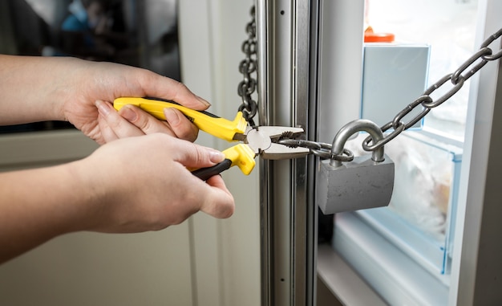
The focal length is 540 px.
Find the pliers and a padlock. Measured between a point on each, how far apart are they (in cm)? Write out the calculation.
Pliers: pixel (228, 132), depth: about 46.1 cm
Padlock: pixel (354, 174), depth: about 44.8 cm
Gap in the image plane: about 11.0 cm
Depth gap = 46.1 - 44.8 = 1.3 cm
Straight-line distance = sqrt(gap in the image plane^2 + depth gap^2) = sqrt(11.0^2 + 1.3^2) = 11.1 cm
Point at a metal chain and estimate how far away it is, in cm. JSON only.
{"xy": [248, 73], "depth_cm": 57.1}
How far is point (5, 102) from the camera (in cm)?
54.4
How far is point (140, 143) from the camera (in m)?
0.39
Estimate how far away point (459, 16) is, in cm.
62.2
